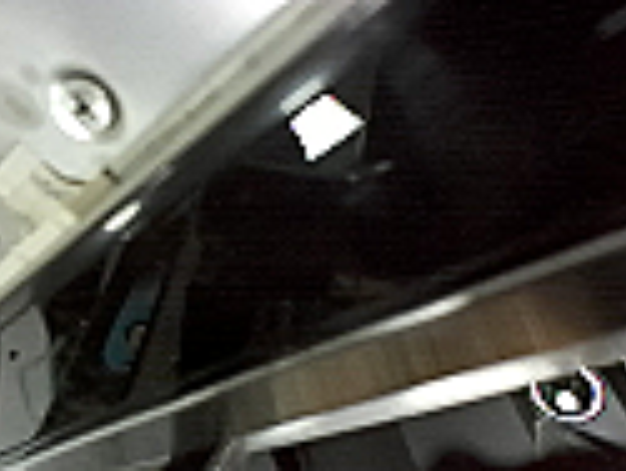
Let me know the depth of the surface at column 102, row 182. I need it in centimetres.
12.8 cm.
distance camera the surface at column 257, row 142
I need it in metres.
0.104 m.
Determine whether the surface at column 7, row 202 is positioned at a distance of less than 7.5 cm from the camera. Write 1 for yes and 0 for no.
0
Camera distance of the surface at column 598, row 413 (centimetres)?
37.9 cm.
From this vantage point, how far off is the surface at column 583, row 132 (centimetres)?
8.6 cm.
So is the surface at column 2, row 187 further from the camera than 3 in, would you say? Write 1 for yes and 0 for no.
1
